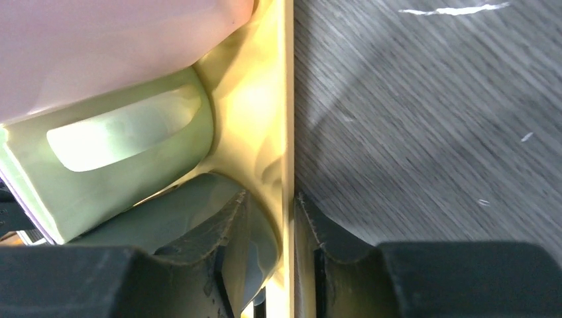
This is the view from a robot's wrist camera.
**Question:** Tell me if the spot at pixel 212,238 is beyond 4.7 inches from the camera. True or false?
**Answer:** false

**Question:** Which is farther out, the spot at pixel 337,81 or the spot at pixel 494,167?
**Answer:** Farther: the spot at pixel 337,81

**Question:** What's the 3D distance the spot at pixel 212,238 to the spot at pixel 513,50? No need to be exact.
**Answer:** About 4 inches apart.

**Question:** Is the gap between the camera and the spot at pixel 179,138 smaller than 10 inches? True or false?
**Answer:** true

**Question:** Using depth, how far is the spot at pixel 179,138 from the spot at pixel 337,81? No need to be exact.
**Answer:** I'd say 3 inches.

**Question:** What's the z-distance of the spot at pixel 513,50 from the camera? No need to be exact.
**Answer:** The spot at pixel 513,50 sits about 3 inches away.

